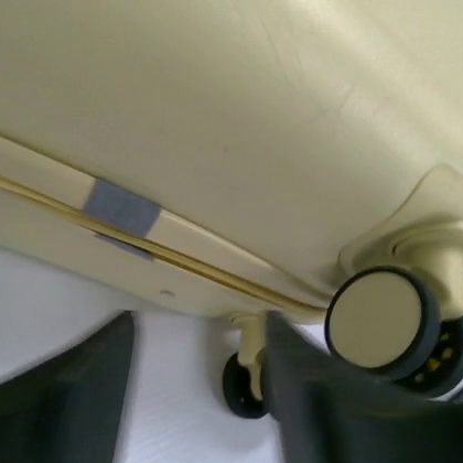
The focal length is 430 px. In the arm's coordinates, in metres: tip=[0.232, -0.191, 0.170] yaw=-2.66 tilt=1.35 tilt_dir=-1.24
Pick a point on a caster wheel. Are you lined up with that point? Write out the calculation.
Caster wheel: at (243, 405)
Spot straight below the gripper: (65, 384)
Offset right in the image: about 0.131 m
Offset up in the image: about -0.006 m
Image right, in the arm's axes = (cos(yaw), sin(yaw)) = (cos(-2.66), sin(-2.66)) = (-0.886, -0.463)
Image up, in the arm's axes = (-sin(yaw), cos(yaw)) = (0.463, -0.886)
Move = offset right * image right + offset up * image up = 0.131 * (-0.886, -0.463) + (-0.006) * (0.463, -0.886) = (-0.119, -0.055) m
New position = tip + move = (0.232, -0.191) + (-0.119, -0.055) = (0.113, -0.246) m
Distance to move = sqrt((-0.119)^2 + (-0.055)^2) = 0.131 m
Lined up (within 0.02 m)? 0.131 >= 0.02, so no
